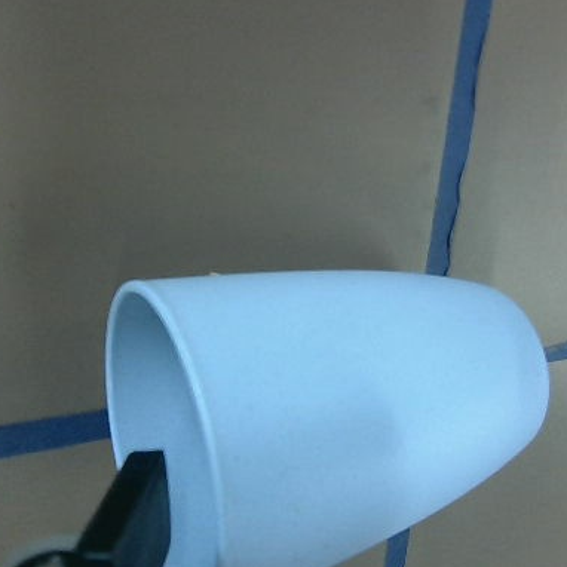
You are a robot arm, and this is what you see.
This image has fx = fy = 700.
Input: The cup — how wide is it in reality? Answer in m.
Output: 0.066 m
